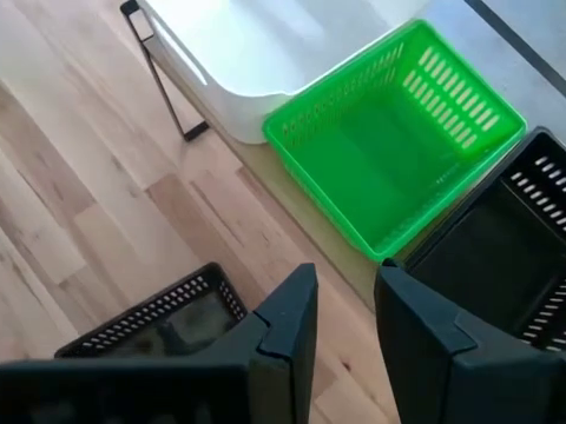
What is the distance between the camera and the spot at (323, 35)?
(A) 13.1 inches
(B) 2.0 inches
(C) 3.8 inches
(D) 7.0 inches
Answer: (A) 13.1 inches
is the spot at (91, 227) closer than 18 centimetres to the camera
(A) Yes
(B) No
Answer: (B) No
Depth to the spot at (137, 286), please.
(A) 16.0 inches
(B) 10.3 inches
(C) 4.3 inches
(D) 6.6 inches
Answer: (A) 16.0 inches
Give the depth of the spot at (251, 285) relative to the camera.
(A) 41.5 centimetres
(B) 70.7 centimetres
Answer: (A) 41.5 centimetres
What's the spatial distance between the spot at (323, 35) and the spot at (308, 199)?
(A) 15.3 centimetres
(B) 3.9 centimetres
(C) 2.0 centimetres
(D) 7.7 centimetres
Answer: (A) 15.3 centimetres
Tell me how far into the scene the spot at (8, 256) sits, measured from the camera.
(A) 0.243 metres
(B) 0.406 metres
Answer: (B) 0.406 metres
